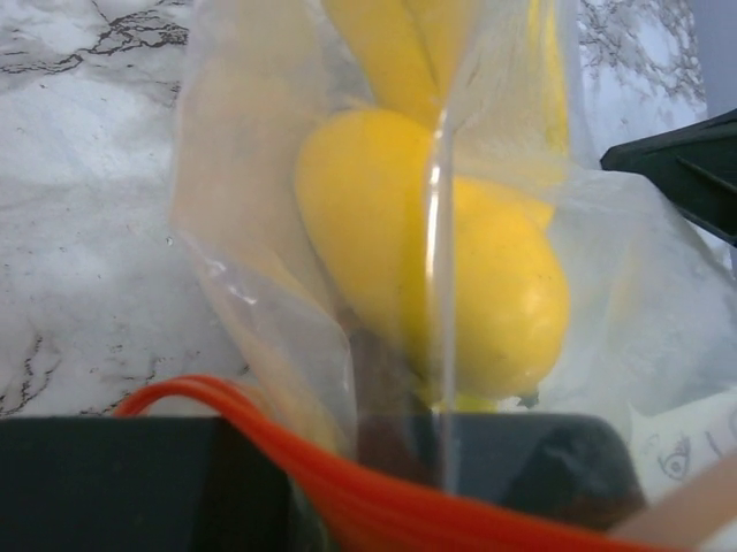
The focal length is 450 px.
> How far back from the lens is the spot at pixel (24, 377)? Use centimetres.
12.6 centimetres
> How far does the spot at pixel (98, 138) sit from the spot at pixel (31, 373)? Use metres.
0.073 metres
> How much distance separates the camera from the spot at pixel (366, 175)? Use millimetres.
150 millimetres
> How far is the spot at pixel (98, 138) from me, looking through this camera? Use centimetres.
14.1 centimetres
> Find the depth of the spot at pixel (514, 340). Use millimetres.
137 millimetres
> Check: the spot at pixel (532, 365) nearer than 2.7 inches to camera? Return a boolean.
False
